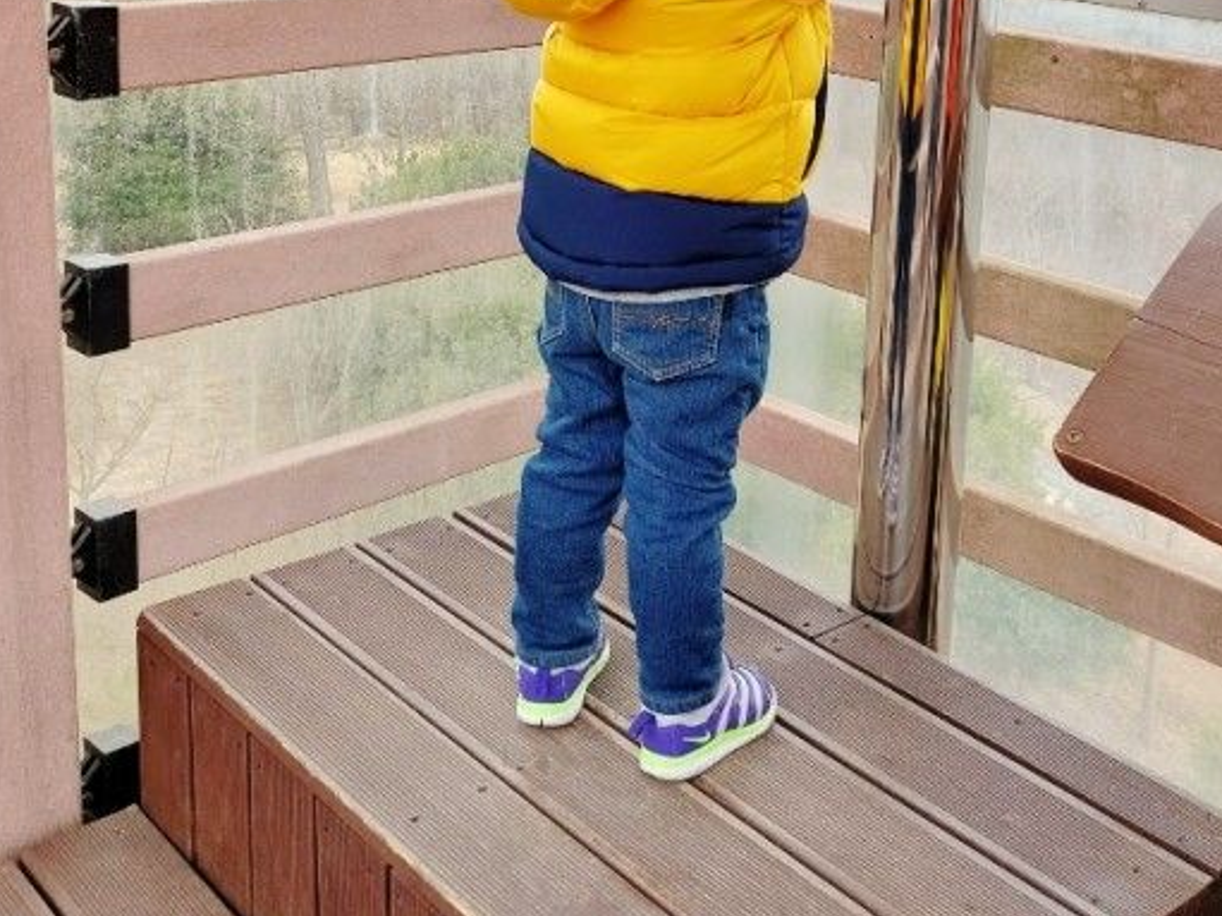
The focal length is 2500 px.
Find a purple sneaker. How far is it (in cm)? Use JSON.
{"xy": [711, 730], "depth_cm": 237.2}
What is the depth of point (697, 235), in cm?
225.1
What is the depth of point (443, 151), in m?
2.946
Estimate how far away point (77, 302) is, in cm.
252.9
